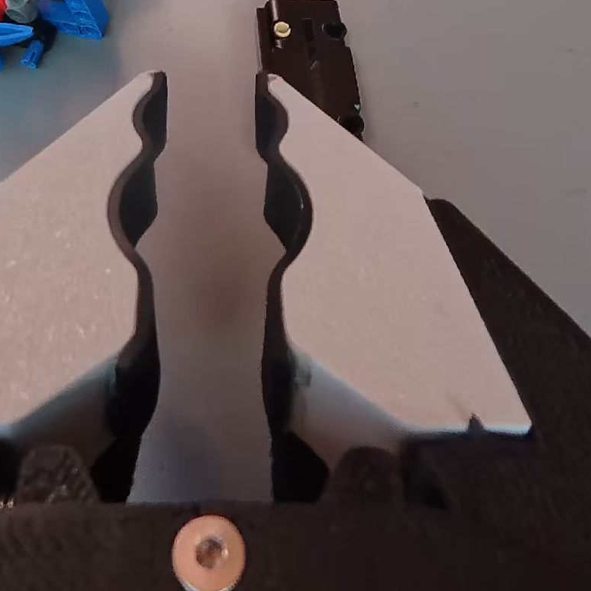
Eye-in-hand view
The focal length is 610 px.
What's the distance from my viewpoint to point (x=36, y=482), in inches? Approx. 2.4in
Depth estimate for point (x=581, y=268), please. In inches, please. Approx. 6.7in
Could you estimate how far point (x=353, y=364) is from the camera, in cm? Approx. 7.6cm
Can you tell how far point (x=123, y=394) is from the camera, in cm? Approx. 7.4cm
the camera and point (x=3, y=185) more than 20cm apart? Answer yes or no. No
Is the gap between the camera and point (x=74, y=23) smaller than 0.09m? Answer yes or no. No
